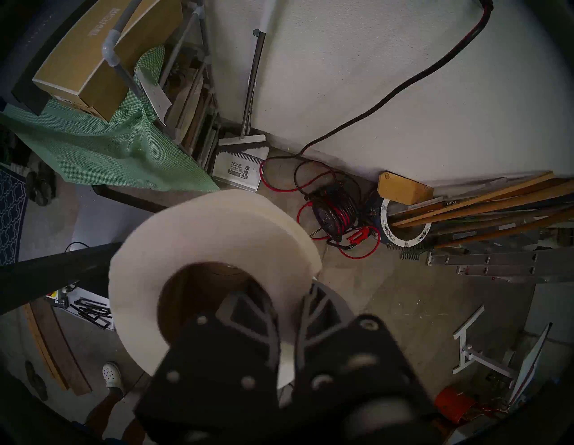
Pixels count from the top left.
### hey which is further back, point column 455, row 402 or the shoe rack @ column 110, row 48
My answer is point column 455, row 402.

### Which of point column 371, row 115 and point column 205, row 151 is at the greater distance from the camera?
Point column 205, row 151 is farther.

### How far away from the viewer does point column 442, row 206 sit (inches)?
Around 39.8 inches.

### Please determine whether point column 359, row 18 is closer to the camera than point column 322, row 170.
Yes.

### What's the spatial distance between point column 478, row 73 and the shoe rack @ column 110, row 48 (inches)?
I'd say 27.2 inches.

